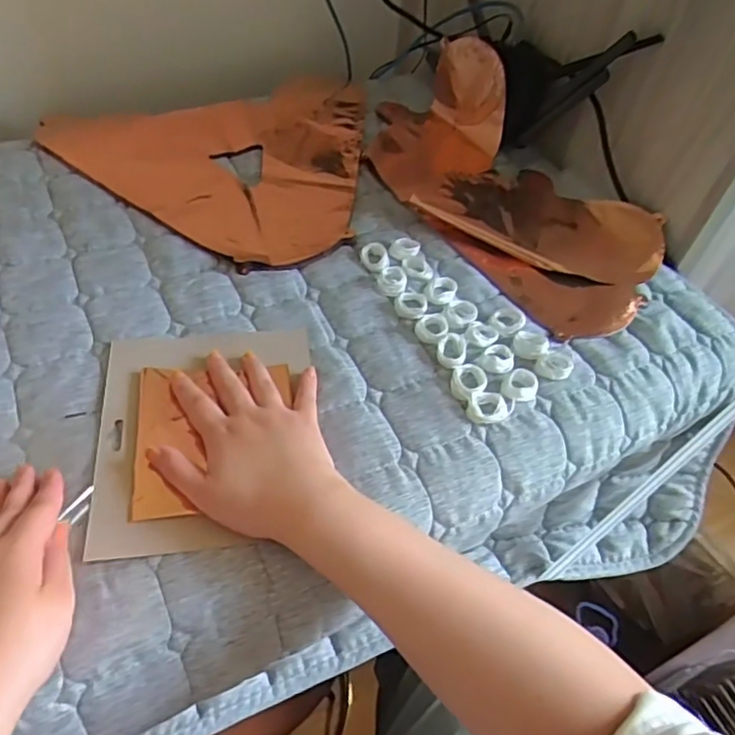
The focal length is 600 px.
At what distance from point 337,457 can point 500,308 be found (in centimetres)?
22.1

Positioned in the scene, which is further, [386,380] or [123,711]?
[386,380]

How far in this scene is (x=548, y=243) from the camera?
2.099ft

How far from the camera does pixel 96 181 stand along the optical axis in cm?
63.4

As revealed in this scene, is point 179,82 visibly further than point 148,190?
Yes

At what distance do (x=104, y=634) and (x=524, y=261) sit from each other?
47.6cm

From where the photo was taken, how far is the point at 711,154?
0.562 metres

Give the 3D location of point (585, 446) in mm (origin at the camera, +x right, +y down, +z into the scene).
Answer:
(183, 67, 506)

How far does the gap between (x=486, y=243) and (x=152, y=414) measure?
36.6cm

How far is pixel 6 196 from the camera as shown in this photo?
613 mm

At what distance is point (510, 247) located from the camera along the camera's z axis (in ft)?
1.992

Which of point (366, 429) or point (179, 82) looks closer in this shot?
point (366, 429)

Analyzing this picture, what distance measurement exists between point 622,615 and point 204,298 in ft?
3.005

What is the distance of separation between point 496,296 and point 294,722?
1.595ft

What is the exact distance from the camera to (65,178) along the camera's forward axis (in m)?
0.635

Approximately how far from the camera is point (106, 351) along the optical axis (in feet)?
1.664

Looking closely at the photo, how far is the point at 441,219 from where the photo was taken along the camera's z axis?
2.100 feet

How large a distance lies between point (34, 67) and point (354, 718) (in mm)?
1076

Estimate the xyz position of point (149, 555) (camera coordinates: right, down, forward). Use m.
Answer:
(-0.147, 0.127, 0.408)

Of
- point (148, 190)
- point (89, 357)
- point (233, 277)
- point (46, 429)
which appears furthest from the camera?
point (148, 190)

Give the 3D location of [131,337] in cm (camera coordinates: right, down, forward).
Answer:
(-20.2, -2.6, 51.8)

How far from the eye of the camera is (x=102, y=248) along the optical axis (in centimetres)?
58.3

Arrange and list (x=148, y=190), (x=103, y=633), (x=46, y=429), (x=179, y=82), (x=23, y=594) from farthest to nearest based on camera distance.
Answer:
(x=179, y=82), (x=148, y=190), (x=46, y=429), (x=103, y=633), (x=23, y=594)
